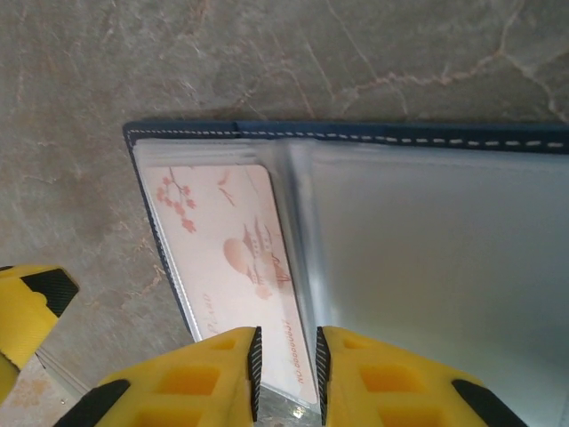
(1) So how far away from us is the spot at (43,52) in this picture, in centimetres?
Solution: 15.0
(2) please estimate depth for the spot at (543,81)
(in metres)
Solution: 0.057
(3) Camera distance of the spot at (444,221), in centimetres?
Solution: 7.4
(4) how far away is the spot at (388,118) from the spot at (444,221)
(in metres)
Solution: 0.025
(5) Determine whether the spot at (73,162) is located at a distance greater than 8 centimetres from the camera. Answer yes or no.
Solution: Yes
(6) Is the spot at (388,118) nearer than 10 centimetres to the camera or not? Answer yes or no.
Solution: Yes
